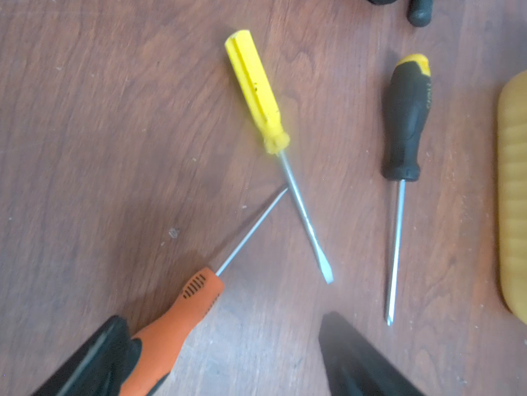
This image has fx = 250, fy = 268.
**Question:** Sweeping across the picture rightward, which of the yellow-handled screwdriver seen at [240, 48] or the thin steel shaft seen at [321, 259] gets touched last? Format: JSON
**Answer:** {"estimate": "the thin steel shaft"}

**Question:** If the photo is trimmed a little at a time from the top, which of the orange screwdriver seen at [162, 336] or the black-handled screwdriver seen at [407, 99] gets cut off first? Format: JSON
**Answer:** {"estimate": "the black-handled screwdriver"}

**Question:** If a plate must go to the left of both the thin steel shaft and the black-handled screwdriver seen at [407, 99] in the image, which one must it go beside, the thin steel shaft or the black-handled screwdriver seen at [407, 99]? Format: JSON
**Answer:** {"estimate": "the thin steel shaft"}

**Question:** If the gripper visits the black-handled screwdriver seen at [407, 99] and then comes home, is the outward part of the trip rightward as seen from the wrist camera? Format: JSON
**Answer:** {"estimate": "yes"}

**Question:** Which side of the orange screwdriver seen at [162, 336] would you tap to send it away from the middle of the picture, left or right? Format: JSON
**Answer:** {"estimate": "right"}

